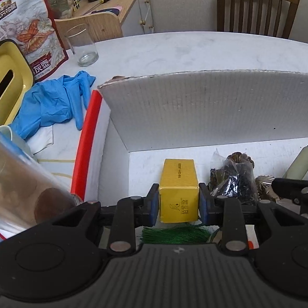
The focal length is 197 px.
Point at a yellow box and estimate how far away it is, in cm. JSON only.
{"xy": [179, 191], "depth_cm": 13.1}
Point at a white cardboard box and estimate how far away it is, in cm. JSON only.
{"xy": [222, 113], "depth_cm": 19.3}
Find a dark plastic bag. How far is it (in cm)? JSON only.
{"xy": [233, 179], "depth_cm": 18.1}
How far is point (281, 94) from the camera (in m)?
0.171
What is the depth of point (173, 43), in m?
0.372
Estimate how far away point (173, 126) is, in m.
0.207
